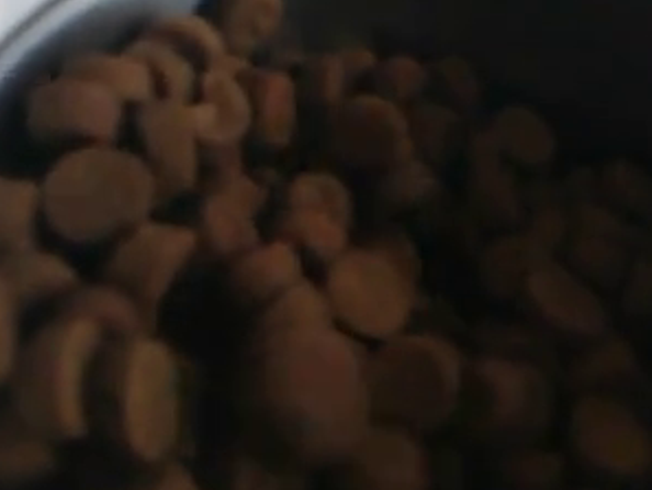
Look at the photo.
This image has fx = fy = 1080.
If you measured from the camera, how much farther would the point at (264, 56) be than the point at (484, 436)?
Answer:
Approx. 0.021 metres.
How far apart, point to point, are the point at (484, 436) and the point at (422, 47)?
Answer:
Approx. 0.049 metres.
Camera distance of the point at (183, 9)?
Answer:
Approx. 0.102 metres.
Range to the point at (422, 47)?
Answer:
Approx. 0.119 metres.
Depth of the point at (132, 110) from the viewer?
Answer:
Approx. 0.094 metres.
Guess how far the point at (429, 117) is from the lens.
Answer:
Approx. 0.120 metres.
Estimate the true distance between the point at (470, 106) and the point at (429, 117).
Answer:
Approx. 0.006 metres.
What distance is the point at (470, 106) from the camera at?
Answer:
Approx. 0.122 metres.
